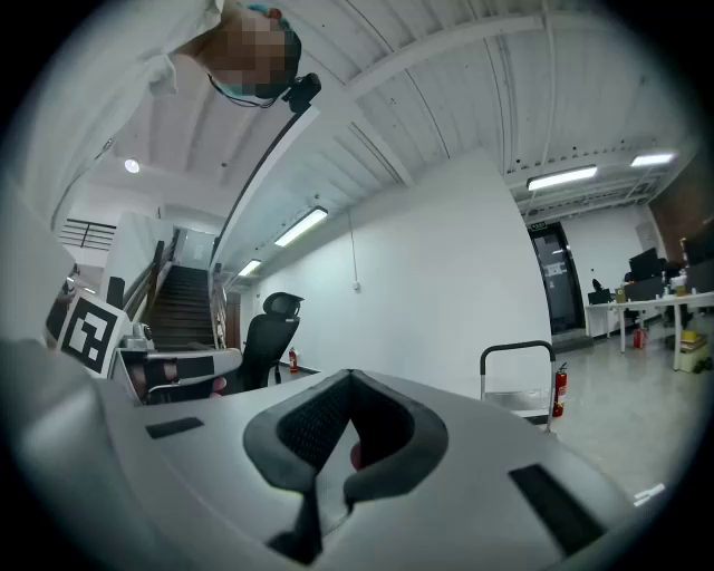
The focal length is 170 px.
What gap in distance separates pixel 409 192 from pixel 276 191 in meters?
1.623

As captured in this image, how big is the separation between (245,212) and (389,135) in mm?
2069

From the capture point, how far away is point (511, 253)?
114.0 centimetres

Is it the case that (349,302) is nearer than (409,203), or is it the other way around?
(409,203)

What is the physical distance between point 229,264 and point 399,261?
3.862 metres

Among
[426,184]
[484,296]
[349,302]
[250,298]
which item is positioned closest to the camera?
[484,296]

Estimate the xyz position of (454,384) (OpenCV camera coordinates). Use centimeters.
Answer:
(91.2, 91.8, 132.5)

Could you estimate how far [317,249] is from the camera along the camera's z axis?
8.752ft

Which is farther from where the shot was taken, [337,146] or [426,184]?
[426,184]

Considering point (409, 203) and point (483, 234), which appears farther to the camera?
point (409, 203)

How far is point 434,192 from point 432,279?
0.955 metres

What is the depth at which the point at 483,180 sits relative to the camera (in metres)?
1.282

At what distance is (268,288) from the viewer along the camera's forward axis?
143.56 inches

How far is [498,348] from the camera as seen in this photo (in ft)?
2.926

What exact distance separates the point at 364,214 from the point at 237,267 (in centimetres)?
343.3

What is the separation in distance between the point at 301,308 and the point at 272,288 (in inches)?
48.23

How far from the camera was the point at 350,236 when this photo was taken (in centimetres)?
226.0

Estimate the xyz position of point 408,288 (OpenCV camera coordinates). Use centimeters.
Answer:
(53.5, 1.9, 170.7)

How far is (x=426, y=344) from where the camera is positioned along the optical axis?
1.539 metres

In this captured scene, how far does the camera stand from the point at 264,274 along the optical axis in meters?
3.837

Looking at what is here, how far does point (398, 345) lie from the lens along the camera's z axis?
171.4cm

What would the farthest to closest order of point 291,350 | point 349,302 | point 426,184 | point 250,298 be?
1. point 250,298
2. point 291,350
3. point 349,302
4. point 426,184

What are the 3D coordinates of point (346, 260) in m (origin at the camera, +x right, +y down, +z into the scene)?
(-0.148, -0.354, 2.267)
